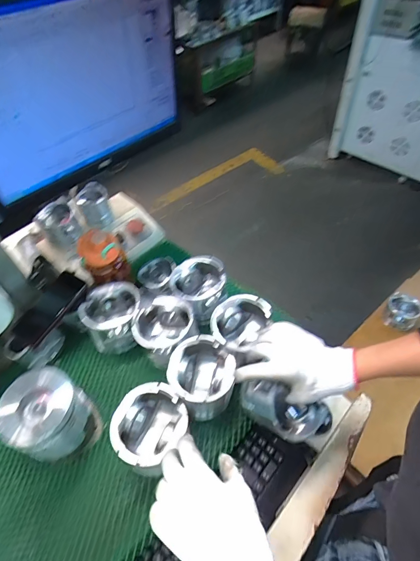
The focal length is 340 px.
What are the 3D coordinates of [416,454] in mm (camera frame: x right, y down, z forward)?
(146, 123, 242)

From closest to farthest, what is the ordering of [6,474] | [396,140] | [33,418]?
1. [33,418]
2. [6,474]
3. [396,140]

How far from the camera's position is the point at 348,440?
638 millimetres

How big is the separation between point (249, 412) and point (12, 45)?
66.7cm

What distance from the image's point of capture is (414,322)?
4.228ft

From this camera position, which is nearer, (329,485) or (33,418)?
(33,418)

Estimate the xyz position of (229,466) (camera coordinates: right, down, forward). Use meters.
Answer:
(0.023, 0.225, 0.412)

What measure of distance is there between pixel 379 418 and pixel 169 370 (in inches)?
34.22

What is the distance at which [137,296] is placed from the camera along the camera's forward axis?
67.7 cm

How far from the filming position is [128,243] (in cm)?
86.2

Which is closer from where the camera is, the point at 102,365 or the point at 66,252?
the point at 102,365

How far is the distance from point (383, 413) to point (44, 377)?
1033 mm

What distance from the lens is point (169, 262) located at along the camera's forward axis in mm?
769

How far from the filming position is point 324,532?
0.583 metres

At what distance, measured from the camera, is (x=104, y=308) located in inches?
27.53

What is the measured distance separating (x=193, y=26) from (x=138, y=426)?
8.700ft

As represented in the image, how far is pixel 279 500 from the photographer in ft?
1.947

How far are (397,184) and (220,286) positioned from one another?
87.03 inches

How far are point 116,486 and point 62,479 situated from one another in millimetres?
92

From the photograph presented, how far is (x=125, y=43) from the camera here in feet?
1.950

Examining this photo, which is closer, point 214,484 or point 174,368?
point 214,484

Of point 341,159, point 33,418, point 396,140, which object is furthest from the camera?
point 341,159

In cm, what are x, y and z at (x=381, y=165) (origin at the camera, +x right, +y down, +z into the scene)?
(120.5, -80.4, 240.1)
